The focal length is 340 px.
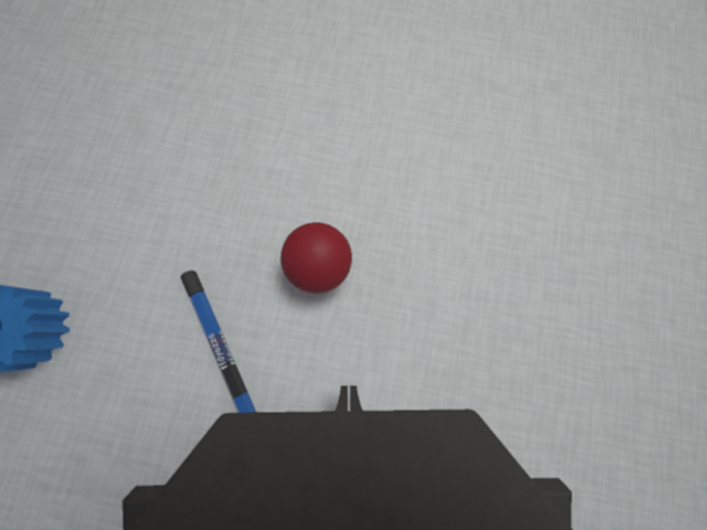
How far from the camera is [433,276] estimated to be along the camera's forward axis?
189mm

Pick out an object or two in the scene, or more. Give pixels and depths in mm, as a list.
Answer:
- pencil (217, 342): 169 mm
- gear (29, 327): 154 mm
- ball (316, 257): 151 mm

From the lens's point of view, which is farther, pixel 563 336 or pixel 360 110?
pixel 360 110

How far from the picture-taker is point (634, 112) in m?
0.22

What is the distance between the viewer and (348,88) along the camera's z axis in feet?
0.69

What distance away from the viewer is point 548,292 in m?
0.19

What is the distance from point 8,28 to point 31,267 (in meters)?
0.16

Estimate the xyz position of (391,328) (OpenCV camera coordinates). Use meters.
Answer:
(0.021, 0.034, 0.182)

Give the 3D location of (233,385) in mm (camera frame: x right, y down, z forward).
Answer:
(-59, 60, 165)

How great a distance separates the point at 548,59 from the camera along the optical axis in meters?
0.22

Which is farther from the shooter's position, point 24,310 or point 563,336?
point 563,336

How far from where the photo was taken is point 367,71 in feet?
0.70

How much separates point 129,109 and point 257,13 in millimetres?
103

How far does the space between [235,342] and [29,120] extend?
18.2 centimetres

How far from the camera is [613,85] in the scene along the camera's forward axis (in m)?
0.22

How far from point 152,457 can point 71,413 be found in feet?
0.15

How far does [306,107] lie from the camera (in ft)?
0.68

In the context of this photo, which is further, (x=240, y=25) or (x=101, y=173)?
(x=240, y=25)
